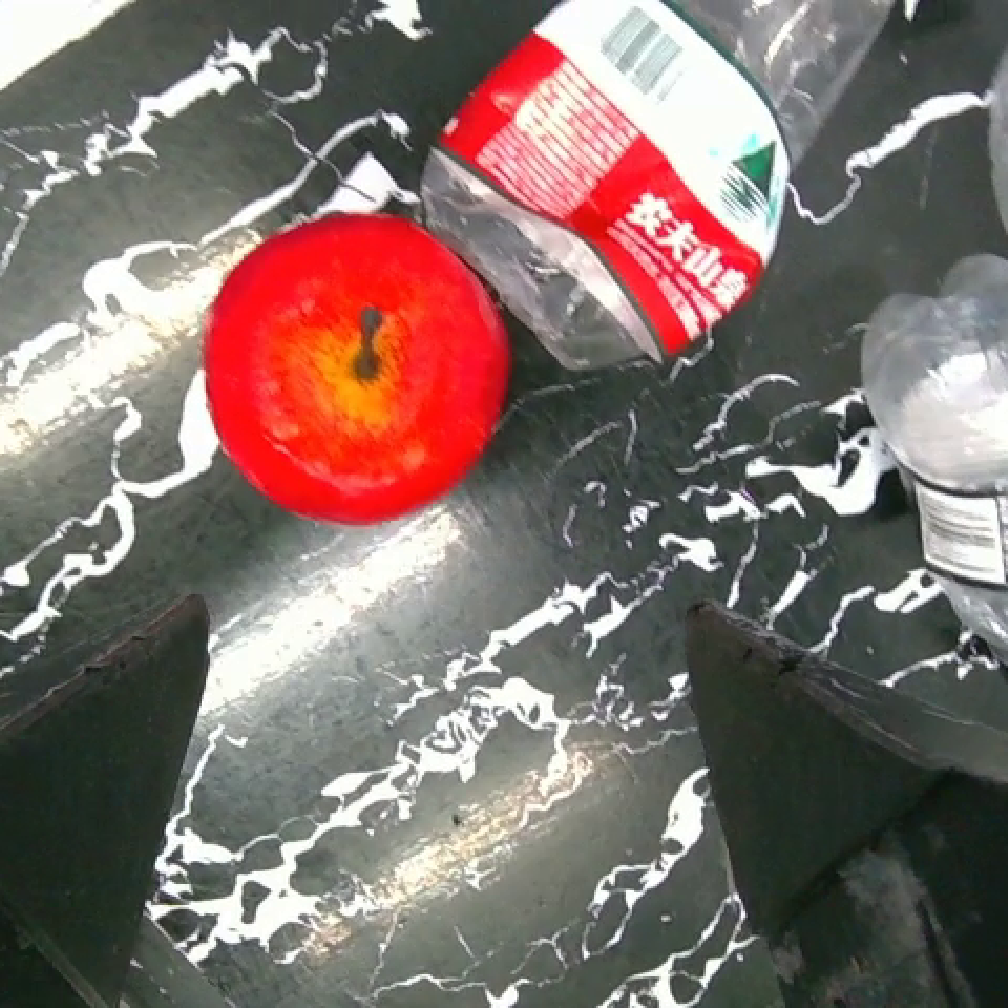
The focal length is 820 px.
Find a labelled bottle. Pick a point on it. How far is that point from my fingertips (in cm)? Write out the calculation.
Where the fingertips would meet: at (441, 618), depth ≈ 14.9 cm
Labelled bottle: at (610, 177), depth ≈ 21.3 cm
Ahead = object depth - fingertip depth = 21.3 - 14.9 = 6.4 cm
Right of the fingertips ≈ 4.3 cm
Down from the fingertips ≈ -10.7 cm
Straight-line distance = sqrt(ahead^2 + right^2 + down^2) = sqrt(6.4^2 + 4.3^2 + (-10.7)^2) = 13.2 cm
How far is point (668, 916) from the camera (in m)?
0.312
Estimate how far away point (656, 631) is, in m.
0.283
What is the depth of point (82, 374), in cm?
23.7
